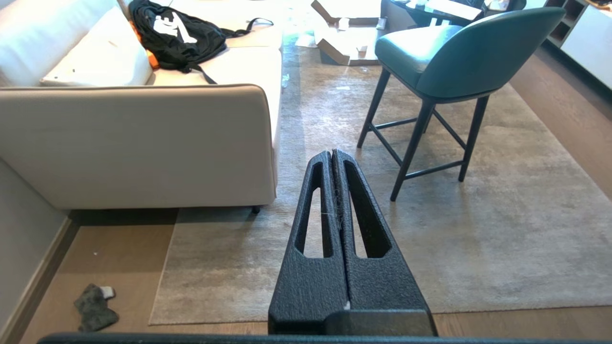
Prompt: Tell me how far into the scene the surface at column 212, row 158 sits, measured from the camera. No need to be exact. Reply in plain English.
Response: It's roughly 100 centimetres from the lens.

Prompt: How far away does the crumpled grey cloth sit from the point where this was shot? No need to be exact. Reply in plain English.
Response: The depth is 105 centimetres.

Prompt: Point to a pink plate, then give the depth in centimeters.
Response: I don't see any pink plate in this image.

